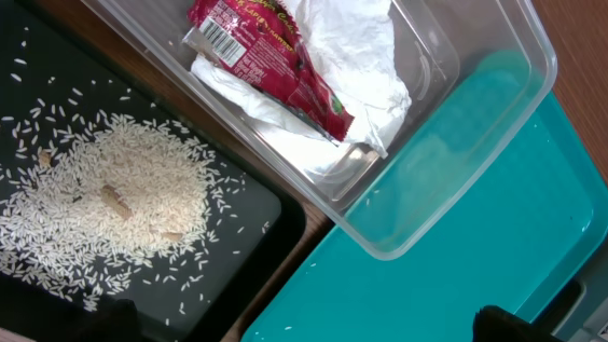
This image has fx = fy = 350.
**Question:** The black tray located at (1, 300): how far in front of the fingers, along the direction the hand points? Use millimetres. Reply in plain English.
**Answer:** Measured along the approach axis, the fingertips are short of the black tray by 124 mm.

**Question:** The black tray, relative to the gripper: left side or right side? Reply in plain English.
**Answer:** With respect to the fingers, the black tray is located on the left.

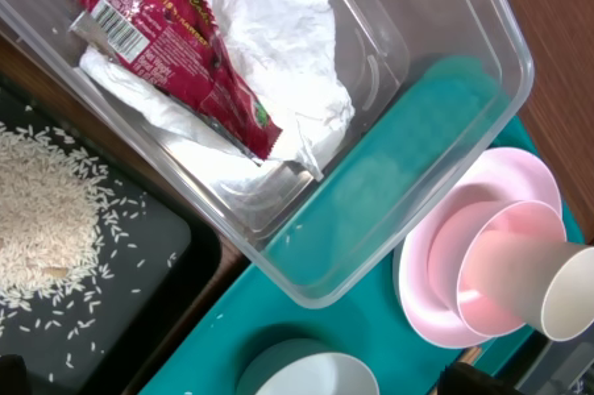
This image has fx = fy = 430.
**Question:** The small white cup located at (545, 278): how far in front of the fingers, along the direction the hand points? Use millimetres. Reply in plain English.
**Answer:** Measured along the approach axis, the fingertips are short of the small white cup located at (545, 278) by 191 mm.

**Question:** The small white cup located at (545, 278), relative to the gripper: left side or right side? Reply in plain English.
**Answer:** With respect to the fingers, the small white cup located at (545, 278) is located on the right.

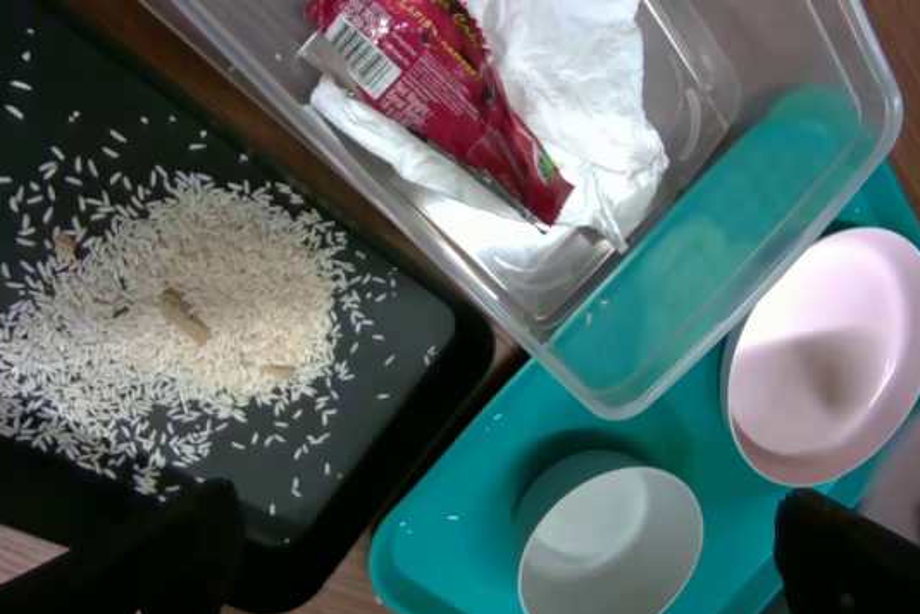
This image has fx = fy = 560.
**Question:** The black tray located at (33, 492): how far in front of the fingers, along the direction the hand points? Use millimetres. Reply in plain English.
**Answer:** Measured along the approach axis, the fingertips are short of the black tray by 122 mm.

**Question:** The black tray, relative to the gripper: left side or right side? Reply in plain English.
**Answer:** With respect to the fingers, the black tray is located on the left.

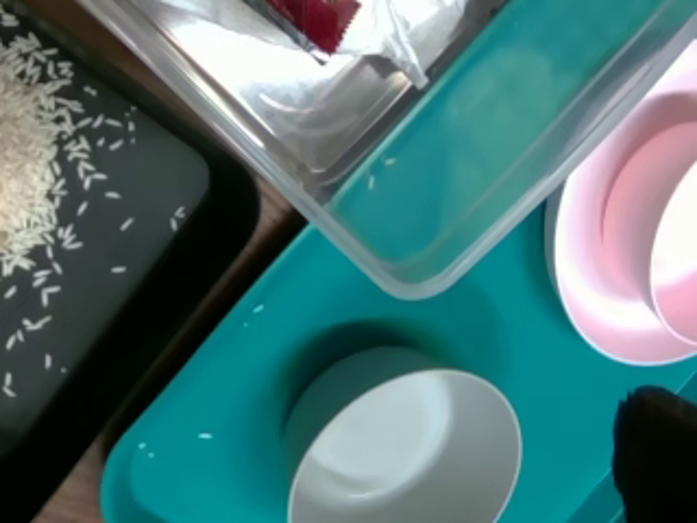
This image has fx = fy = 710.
**Question:** The cup located at (401, 434): how far in front of the fingers, along the direction the hand points? Use millimetres. Reply in plain English.
**Answer:** Measured along the approach axis, the fingertips are short of the cup located at (401, 434) by 199 mm.

**Question:** The cup located at (401, 434), relative to the gripper: left side or right side? Reply in plain English.
**Answer:** With respect to the fingers, the cup located at (401, 434) is located on the right.

